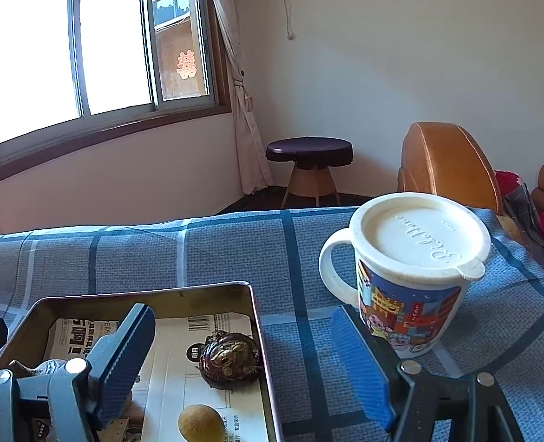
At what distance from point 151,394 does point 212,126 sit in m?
2.05

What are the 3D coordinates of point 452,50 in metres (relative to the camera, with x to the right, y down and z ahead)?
(1.394, -1.276, 1.535)

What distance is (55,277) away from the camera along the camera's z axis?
253 millimetres

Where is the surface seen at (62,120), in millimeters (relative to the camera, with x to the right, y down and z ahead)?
(-1025, -521, 1072)

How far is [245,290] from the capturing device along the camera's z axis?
8.48 inches

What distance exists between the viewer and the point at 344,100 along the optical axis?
208.6 centimetres

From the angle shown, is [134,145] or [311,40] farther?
[311,40]

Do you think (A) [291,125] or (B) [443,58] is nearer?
(B) [443,58]

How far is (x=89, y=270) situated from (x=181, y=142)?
1654 millimetres

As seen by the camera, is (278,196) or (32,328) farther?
(278,196)

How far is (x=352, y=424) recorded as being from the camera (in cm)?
14.2

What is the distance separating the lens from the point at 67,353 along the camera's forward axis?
18.4 cm

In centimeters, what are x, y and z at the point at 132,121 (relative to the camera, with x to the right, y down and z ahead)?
(-76.8, -56.8, 139.3)

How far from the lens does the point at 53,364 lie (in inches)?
5.16

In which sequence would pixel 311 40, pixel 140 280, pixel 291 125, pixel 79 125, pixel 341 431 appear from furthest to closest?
1. pixel 291 125
2. pixel 311 40
3. pixel 79 125
4. pixel 140 280
5. pixel 341 431

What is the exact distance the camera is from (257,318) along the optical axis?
0.579ft

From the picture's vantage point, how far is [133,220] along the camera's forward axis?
1.49 metres

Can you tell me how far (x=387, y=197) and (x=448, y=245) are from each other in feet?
0.21

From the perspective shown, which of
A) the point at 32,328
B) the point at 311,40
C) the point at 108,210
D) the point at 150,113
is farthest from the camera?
the point at 311,40

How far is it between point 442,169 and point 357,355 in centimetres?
101.3

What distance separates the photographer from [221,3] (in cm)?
167.8

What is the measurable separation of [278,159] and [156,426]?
5.919ft

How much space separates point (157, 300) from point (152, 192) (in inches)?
60.34
